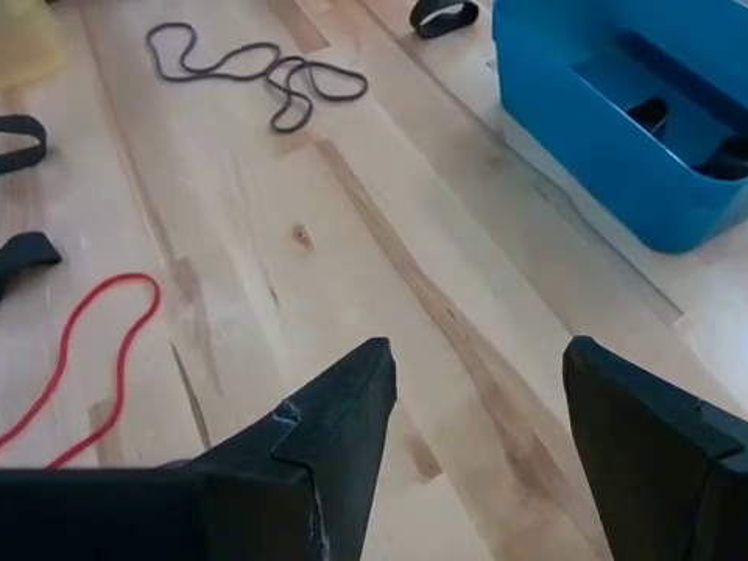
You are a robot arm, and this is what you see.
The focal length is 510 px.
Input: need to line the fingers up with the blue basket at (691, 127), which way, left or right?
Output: Right
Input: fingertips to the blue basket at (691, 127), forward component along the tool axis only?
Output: 0.245 m
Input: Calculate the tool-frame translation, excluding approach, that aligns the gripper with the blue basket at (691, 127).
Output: Right 0.153 m, up 0.031 m
